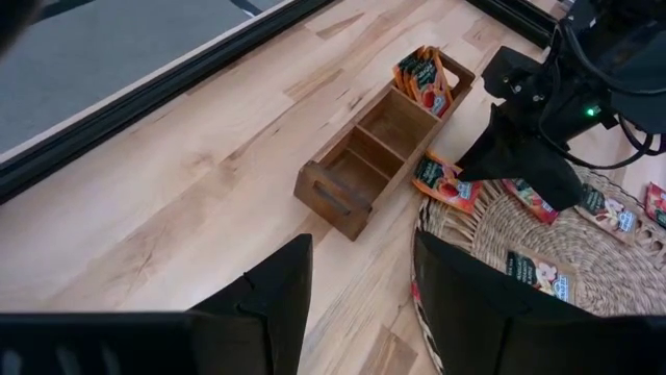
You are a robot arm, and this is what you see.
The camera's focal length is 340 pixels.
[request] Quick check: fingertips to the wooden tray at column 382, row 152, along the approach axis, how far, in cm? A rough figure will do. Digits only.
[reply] 24
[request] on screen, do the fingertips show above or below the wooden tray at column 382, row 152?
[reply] below
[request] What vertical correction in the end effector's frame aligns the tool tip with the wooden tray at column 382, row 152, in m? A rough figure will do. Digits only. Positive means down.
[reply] 0.03
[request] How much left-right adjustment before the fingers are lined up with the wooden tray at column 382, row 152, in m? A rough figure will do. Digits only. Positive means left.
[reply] -0.04
